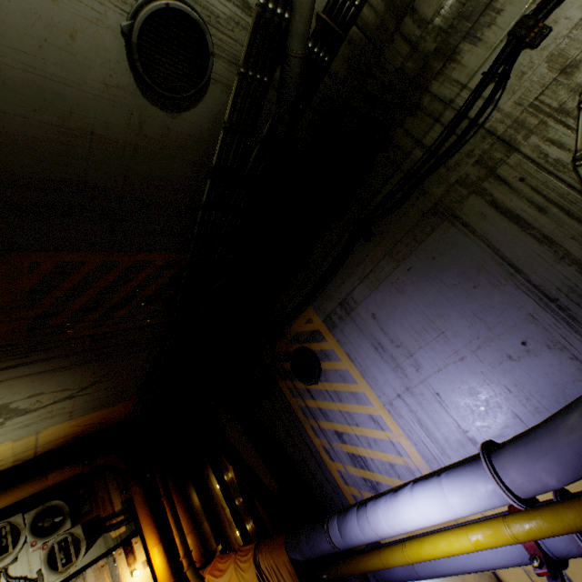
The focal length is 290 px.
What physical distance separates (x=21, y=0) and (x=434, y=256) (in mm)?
4956

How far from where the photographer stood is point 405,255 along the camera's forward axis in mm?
4633

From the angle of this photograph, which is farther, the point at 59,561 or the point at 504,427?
the point at 59,561

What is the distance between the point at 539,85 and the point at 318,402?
19.5 ft

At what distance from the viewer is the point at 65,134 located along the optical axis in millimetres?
2898

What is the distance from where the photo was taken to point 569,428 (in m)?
2.63

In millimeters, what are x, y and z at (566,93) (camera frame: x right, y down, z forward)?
(3091, -2222, 3270)

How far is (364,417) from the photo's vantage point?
5.41m

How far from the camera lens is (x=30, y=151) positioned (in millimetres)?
2850

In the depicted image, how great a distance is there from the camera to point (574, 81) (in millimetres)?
3219

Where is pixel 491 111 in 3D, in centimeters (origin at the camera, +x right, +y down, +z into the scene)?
(255, -228, 370)

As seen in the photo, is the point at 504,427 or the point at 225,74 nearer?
the point at 225,74

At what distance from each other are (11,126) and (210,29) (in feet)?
6.81

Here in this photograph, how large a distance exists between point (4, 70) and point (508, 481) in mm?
5872

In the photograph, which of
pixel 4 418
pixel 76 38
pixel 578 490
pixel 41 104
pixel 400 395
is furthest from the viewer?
pixel 4 418

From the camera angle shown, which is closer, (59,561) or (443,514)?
(443,514)

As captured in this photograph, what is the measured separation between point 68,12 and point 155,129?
1.10 meters

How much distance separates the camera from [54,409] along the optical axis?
21.9 ft

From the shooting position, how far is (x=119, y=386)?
7.52m

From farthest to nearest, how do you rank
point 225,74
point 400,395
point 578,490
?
point 400,395 > point 578,490 > point 225,74

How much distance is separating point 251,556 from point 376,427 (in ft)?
13.1

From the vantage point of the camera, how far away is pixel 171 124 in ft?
11.0

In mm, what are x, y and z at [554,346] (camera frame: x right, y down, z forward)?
(3193, 678, 3529)
